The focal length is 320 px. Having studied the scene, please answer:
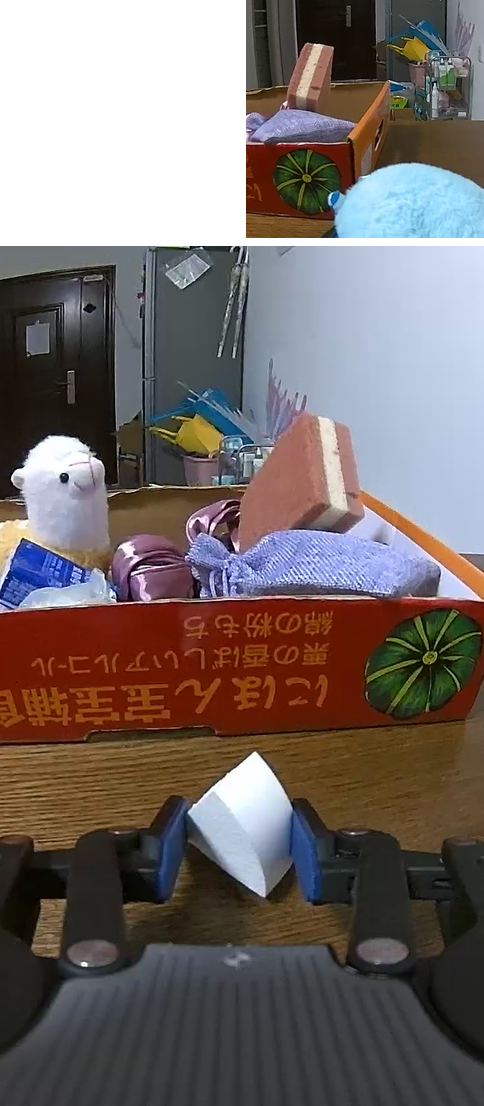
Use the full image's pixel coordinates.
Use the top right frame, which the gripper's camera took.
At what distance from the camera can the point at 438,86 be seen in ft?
6.05

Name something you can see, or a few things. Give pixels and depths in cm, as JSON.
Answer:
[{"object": "fluffy blue plush toy", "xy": [419, 236], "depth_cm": 11.3}]

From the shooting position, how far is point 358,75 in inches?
189.31

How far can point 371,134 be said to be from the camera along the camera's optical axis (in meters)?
0.29

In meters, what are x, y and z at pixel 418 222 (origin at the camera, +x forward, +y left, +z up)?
(0.117, -0.020, -0.040)

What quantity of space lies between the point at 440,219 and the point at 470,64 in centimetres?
188.1

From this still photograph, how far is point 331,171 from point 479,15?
5.473 ft

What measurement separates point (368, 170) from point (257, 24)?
3.71 m

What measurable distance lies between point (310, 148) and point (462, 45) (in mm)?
2082

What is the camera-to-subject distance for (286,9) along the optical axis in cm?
428.1

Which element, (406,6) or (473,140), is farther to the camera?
(406,6)

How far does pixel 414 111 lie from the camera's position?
7.723 feet

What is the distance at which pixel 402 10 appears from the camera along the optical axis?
2.76 m

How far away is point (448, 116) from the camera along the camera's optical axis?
1950mm

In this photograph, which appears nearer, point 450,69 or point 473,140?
point 473,140

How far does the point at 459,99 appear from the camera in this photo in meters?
1.91

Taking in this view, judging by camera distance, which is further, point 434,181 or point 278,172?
point 278,172

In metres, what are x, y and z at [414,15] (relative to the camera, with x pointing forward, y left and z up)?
(2.770, -0.424, 0.947)
